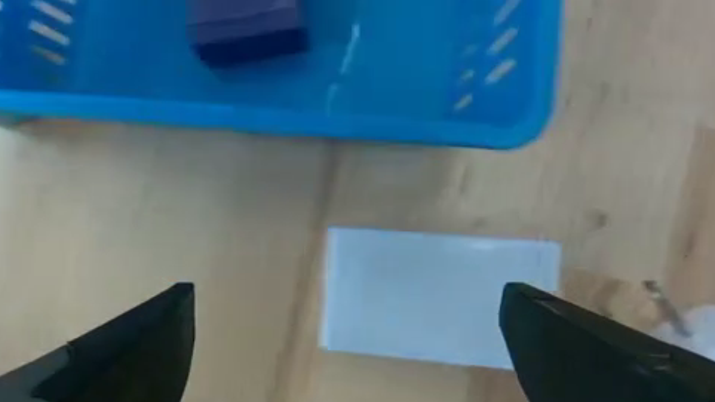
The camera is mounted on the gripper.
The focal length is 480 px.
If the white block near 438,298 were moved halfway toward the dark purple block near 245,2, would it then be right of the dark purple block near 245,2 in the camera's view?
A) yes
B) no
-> A
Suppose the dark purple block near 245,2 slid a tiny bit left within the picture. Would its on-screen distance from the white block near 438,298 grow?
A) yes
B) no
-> A
